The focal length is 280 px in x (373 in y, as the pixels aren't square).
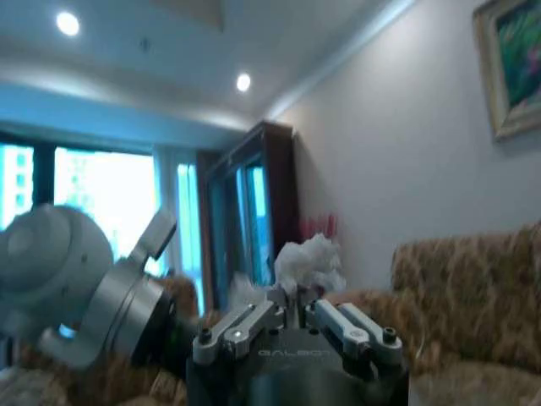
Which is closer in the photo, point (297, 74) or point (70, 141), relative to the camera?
point (297, 74)

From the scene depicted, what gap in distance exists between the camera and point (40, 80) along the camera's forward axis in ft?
8.672

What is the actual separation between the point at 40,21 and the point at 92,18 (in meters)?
0.461

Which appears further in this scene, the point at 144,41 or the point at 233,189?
the point at 233,189

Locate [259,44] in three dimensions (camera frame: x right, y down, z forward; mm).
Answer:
(-122, -1208, 2710)

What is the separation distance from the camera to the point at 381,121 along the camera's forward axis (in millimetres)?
2287

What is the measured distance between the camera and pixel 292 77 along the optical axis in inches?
122.91

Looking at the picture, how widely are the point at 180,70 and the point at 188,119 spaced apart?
50.2 centimetres

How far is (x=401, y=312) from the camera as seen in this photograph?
4.849 ft

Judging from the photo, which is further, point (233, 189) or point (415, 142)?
point (233, 189)

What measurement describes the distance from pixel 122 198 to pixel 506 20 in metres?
4.287

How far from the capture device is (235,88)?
10.823 ft

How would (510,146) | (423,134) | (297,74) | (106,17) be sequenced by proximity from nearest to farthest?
(510,146) → (423,134) → (106,17) → (297,74)

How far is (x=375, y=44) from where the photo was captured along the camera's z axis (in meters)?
2.352

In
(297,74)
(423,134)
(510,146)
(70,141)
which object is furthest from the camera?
(70,141)

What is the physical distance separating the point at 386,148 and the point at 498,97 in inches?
29.43

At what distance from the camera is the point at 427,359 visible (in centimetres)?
136.2

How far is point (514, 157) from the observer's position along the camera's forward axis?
1.602m

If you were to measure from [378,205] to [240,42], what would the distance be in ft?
5.726

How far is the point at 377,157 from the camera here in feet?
7.596

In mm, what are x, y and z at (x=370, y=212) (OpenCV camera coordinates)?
(842, 32, 2353)

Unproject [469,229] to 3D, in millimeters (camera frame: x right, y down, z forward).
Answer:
(1277, 107, 1763)

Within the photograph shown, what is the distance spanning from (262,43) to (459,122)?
179.6cm
